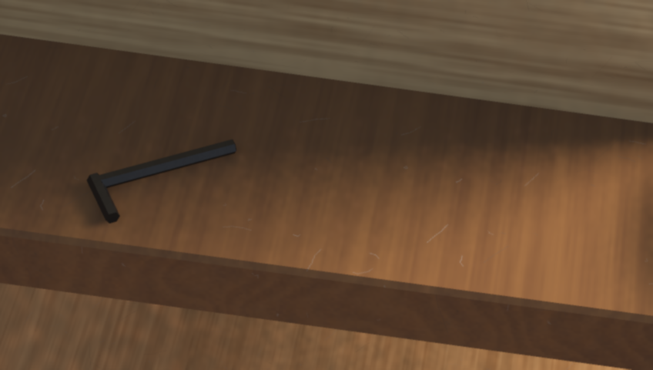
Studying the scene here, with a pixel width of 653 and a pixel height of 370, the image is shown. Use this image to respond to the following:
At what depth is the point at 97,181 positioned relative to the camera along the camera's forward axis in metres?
0.78

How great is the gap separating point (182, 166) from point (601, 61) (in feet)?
0.53

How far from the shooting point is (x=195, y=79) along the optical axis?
0.82 m

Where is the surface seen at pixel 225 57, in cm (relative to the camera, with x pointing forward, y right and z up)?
(82.8, -4.0, 5.0)

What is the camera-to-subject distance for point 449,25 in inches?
31.38

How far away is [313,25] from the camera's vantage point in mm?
809

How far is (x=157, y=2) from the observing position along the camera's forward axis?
0.81 meters

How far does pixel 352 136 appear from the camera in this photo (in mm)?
804

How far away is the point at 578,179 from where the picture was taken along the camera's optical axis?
790mm

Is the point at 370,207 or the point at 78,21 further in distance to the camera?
the point at 78,21

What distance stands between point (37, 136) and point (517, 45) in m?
0.18

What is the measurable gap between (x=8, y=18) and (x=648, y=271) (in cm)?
27.1

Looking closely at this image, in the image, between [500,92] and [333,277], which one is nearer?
[333,277]

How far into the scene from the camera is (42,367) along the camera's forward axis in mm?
1677

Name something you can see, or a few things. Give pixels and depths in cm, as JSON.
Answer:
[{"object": "hex key", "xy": [149, 170], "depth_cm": 78.2}]

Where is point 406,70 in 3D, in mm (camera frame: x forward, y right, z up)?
(816, 31, 44)

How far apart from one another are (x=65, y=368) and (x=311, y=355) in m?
0.20
